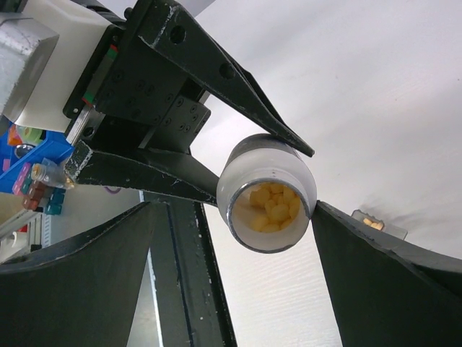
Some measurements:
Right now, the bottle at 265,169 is 3 centimeters from the gripper tips.
